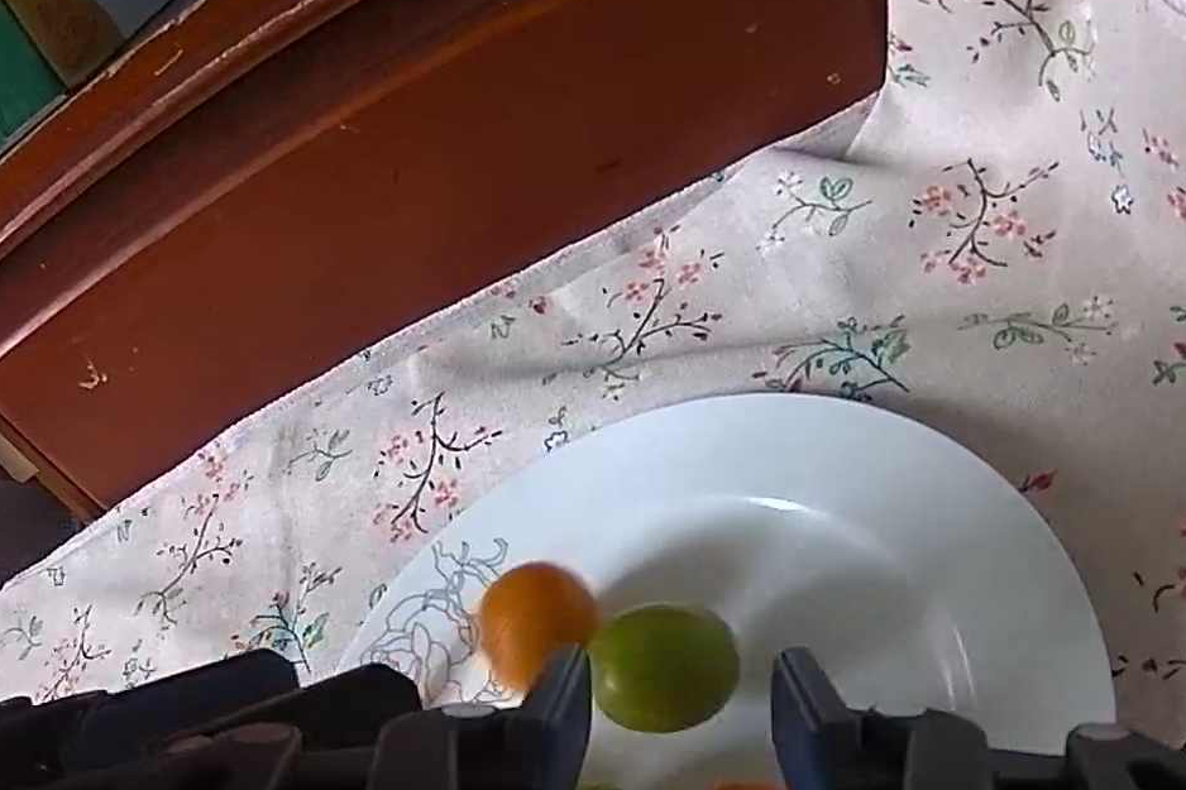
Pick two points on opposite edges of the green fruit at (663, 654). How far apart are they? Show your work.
Actual span ≈ 2.9 cm
Edges: (663, 604), (663, 732)
Span in pixels = 732 - 604 = 128 px
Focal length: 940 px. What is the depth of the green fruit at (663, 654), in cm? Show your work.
Distance from the camera = focal length * actual span / span in pixels = 940 * 2.9 / 128 = 21.3 cm
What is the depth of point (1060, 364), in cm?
23.7
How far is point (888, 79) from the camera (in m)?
0.315
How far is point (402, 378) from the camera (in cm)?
34.6
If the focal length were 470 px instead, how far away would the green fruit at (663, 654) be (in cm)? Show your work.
Distance from the camera = focal length * actual span / span in pixels = 470 * 2.9 / 128 = 10.6 cm
